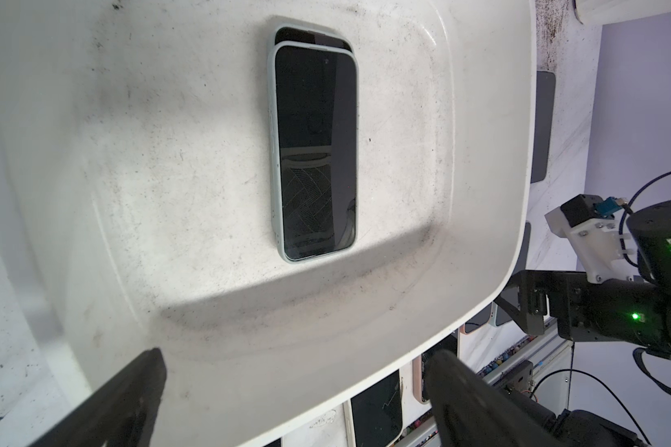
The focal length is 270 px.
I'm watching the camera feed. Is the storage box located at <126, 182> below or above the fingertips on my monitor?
Above.
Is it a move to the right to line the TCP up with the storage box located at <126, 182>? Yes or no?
No.
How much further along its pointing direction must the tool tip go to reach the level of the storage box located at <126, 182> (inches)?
3.9
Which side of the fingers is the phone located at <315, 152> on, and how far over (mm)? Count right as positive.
12
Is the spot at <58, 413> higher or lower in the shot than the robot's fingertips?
Lower.
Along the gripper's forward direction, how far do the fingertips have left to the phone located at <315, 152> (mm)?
151
